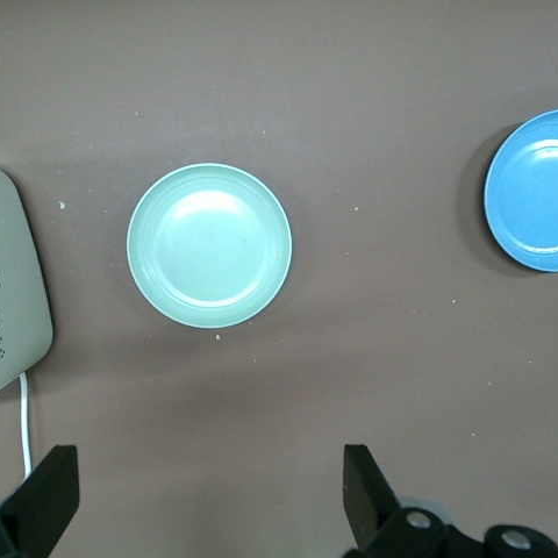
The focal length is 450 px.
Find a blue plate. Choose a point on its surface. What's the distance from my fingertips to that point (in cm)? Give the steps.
Where the fingertips would meet: pixel (212, 454), depth ≈ 16.4 cm
Blue plate: pixel (549, 188), depth ≈ 56.6 cm
Forward = object depth - fingertip depth = 56.6 - 16.4 = 40.2 cm
Right of the fingertips ≈ 40.1 cm
Down from the fingertips ≈ -18.3 cm
Straight-line distance = √(forward² + right² + down²) = √(40.2² + 40.1² + (-18.3)²) = 59.7 cm
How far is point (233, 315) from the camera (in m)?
0.56
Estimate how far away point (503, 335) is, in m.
0.60
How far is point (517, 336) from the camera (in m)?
0.60
